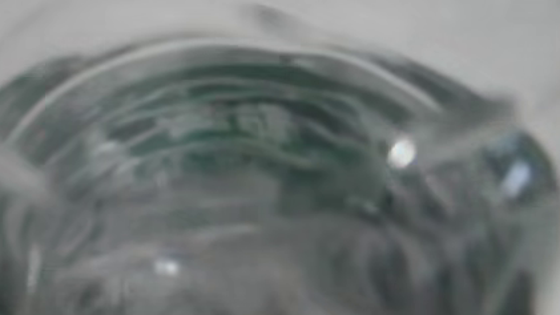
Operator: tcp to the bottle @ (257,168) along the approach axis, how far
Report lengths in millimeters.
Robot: 91
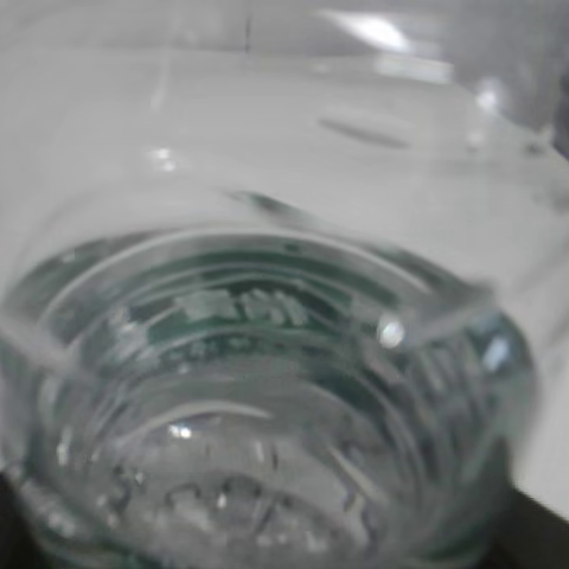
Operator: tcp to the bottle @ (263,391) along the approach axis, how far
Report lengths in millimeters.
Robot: 64
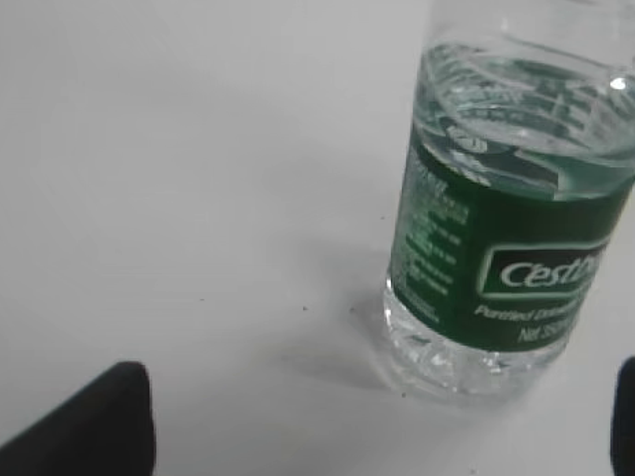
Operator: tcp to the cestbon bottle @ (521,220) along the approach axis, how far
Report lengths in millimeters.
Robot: 50
